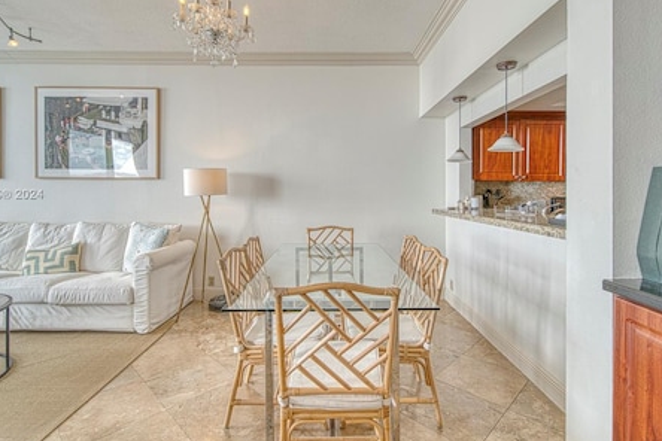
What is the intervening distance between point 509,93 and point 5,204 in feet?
17.3

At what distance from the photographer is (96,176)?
4087 mm

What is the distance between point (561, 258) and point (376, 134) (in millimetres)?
2455

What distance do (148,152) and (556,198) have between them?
4.88 meters

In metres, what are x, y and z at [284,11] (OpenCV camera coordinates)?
(-0.40, -1.80, 3.00)

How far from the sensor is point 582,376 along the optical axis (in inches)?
59.5

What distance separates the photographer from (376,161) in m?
4.15

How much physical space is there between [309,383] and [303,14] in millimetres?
2891

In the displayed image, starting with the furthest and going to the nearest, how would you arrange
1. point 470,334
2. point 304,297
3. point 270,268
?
point 470,334 > point 270,268 > point 304,297

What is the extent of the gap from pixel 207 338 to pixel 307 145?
2.23m

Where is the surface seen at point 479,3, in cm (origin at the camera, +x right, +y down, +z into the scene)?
(99, -145, 234)

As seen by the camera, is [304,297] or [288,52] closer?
[304,297]

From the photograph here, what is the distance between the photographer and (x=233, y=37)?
7.79 feet

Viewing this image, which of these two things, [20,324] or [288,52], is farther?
[288,52]

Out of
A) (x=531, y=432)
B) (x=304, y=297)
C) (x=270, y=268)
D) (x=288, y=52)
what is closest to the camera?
(x=304, y=297)

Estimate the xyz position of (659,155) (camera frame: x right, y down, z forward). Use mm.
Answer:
(1183, -239, 1308)

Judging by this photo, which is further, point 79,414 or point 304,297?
point 79,414

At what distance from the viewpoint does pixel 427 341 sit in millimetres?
1896

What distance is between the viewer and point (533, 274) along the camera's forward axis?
242cm

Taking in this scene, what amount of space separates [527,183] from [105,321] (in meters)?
4.98

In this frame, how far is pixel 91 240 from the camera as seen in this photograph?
376 centimetres

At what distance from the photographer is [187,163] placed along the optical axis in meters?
4.12

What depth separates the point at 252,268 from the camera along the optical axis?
2534mm
